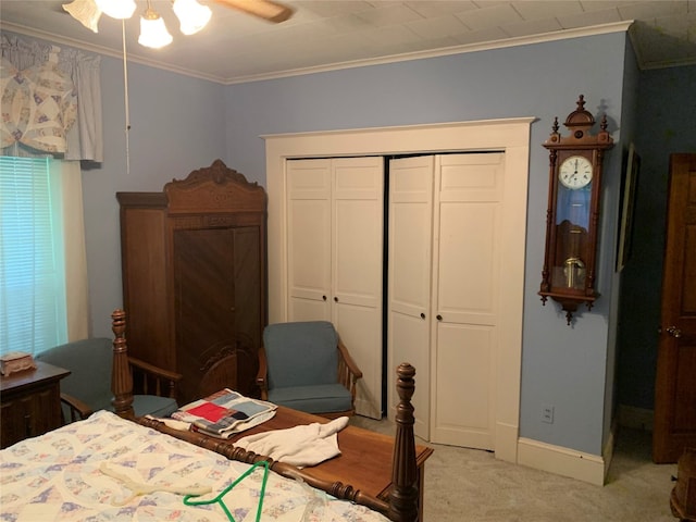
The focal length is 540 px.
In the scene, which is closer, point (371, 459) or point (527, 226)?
point (371, 459)

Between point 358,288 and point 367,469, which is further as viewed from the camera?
point 358,288

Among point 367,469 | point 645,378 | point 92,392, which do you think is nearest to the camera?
point 367,469

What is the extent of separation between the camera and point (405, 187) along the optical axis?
3668 mm

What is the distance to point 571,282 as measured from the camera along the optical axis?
10.1 feet

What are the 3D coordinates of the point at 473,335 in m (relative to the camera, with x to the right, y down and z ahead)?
(0.81, 0.48, 3.49)

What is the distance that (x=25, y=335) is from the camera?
3.03 meters

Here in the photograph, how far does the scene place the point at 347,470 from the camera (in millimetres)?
2047

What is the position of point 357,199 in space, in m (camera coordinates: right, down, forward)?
(0.07, -0.44, 3.87)

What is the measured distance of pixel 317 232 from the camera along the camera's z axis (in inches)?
159

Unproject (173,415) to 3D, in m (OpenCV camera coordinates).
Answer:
(-0.80, 0.71, 2.46)

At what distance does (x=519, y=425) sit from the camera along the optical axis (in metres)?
3.34

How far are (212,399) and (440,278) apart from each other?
5.45 ft

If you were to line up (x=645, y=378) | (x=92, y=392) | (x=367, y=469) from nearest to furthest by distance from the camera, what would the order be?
(x=367, y=469) → (x=92, y=392) → (x=645, y=378)

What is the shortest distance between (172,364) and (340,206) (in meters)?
1.59

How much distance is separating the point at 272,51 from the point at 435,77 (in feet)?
3.42

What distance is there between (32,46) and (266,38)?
4.12ft

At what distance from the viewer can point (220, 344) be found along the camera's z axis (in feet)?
12.1

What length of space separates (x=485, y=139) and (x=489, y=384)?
5.09ft

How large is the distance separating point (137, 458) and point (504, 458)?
2.36 meters

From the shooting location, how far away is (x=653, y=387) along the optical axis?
3.84 m

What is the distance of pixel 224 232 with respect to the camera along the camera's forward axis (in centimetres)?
368
